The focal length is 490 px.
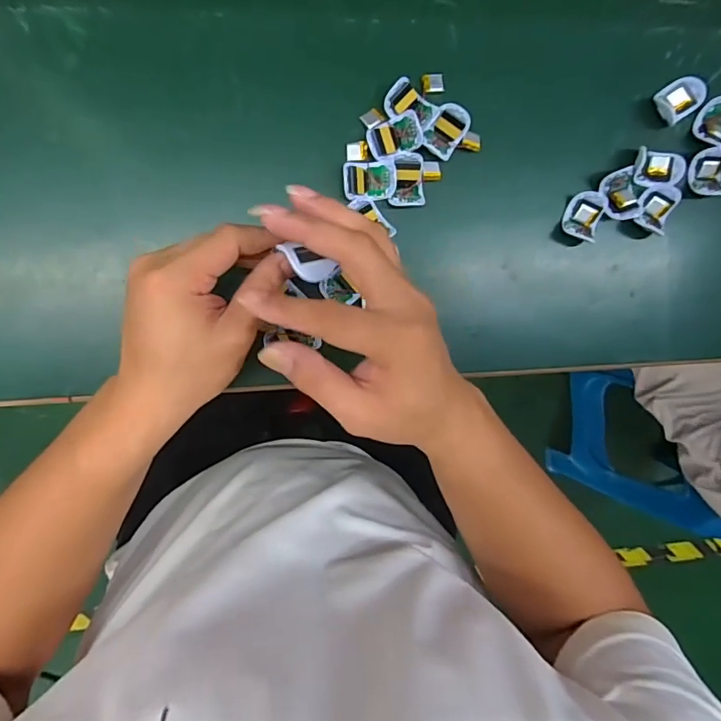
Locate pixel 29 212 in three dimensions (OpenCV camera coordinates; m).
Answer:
(-0.248, -0.112, 0.340)

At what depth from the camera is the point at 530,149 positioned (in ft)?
1.301

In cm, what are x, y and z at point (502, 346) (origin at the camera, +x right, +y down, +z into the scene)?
(12.2, -1.7, 42.8)

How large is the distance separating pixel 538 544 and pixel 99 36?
1.613ft

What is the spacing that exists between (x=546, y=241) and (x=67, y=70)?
41.1 cm

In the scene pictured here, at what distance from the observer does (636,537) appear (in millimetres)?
1444

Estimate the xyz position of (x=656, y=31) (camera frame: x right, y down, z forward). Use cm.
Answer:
(26.1, -29.4, 40.9)

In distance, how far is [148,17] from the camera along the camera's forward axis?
0.333 m

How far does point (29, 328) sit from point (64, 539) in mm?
166

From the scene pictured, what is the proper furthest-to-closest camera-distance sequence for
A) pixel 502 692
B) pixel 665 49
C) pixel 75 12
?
pixel 665 49, pixel 75 12, pixel 502 692

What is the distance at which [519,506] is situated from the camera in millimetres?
350

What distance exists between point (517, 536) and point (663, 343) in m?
0.235

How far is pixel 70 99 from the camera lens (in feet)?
1.094

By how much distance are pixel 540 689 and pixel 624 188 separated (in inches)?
14.75

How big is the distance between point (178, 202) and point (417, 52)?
0.231 metres

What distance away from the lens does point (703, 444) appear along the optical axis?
74.3 centimetres

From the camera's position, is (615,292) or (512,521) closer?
(512,521)

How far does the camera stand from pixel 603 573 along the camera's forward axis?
1.228 ft

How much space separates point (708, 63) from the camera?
0.413 meters

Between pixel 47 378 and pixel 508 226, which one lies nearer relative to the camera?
pixel 47 378

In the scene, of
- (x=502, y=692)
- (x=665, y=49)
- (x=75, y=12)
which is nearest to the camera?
(x=502, y=692)

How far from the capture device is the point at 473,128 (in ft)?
1.265

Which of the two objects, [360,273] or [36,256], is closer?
[360,273]
